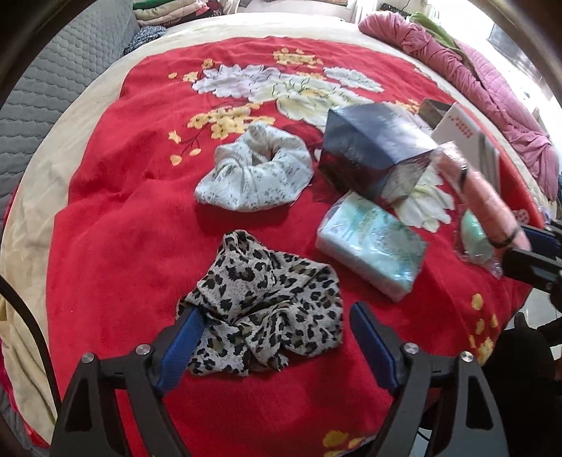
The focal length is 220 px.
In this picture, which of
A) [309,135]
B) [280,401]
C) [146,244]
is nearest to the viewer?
[280,401]

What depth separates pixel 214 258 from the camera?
14.0cm

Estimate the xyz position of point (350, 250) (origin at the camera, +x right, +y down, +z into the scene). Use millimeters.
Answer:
(46, 3, 134)

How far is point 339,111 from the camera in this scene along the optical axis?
144 millimetres

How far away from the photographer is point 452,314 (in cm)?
13.3

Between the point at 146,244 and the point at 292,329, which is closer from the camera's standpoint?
the point at 292,329

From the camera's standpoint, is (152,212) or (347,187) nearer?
(152,212)

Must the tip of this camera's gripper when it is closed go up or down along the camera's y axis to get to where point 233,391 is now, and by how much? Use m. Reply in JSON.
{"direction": "down", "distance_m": 0.053}

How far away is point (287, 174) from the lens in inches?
6.25

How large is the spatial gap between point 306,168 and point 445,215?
162 mm

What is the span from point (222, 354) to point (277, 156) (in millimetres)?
145

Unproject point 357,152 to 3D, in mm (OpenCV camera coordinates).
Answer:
(60, -71, 146)

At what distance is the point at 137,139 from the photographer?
0.560 ft

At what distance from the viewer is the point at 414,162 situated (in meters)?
0.132

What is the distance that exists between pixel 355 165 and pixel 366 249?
70mm

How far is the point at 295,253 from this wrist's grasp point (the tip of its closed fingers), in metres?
0.038

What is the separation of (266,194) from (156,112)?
22.8cm

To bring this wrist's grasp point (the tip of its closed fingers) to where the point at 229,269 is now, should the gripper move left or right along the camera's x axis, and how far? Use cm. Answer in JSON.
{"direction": "left", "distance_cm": 2.5}

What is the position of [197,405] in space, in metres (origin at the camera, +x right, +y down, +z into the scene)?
(-0.051, 0.100, 0.101)

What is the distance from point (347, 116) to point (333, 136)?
0.023m

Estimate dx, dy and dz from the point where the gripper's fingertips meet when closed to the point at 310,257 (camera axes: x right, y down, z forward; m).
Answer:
(0.023, -0.026, 0.021)

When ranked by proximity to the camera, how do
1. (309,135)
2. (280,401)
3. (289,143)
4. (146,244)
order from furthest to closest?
1. (309,135)
2. (289,143)
3. (146,244)
4. (280,401)

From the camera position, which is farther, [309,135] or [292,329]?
[309,135]

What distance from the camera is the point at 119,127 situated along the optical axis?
0.183 m

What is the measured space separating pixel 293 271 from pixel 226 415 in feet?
0.335

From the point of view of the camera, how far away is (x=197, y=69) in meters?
0.281

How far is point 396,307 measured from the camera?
13.7cm
